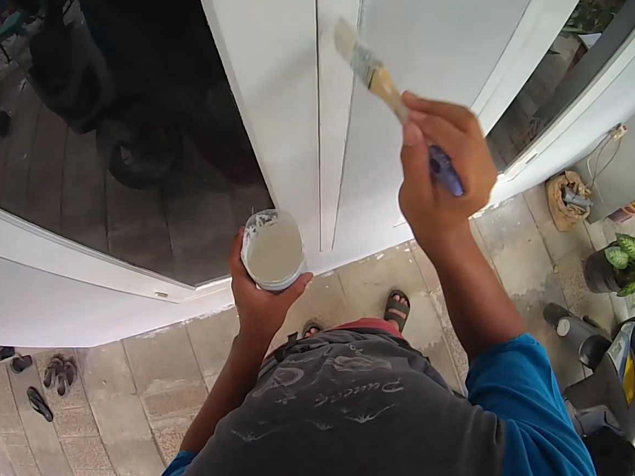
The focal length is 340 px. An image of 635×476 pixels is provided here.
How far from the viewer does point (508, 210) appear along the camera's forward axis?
5.558 feet

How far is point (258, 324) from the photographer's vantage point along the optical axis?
44.9 cm

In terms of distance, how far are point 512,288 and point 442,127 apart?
66.58 inches

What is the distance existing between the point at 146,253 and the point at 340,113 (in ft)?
5.147

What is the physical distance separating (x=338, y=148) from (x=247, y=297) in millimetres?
264

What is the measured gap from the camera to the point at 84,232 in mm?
1660

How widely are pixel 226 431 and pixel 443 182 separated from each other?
29.1cm

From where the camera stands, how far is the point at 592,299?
59.61 inches

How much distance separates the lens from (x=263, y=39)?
236 millimetres

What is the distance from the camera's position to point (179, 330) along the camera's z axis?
1.542 metres

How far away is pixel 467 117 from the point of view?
0.214m

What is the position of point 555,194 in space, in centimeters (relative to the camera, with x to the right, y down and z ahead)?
(139.3, -23.5, 158.9)

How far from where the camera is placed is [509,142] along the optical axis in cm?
173.6

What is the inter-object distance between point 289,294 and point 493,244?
1539 millimetres

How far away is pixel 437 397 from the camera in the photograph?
0.266 metres

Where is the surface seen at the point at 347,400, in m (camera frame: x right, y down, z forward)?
(0.028, 0.149, 0.283)

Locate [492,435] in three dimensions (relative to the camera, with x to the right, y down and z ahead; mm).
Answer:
(140, 159, 208)
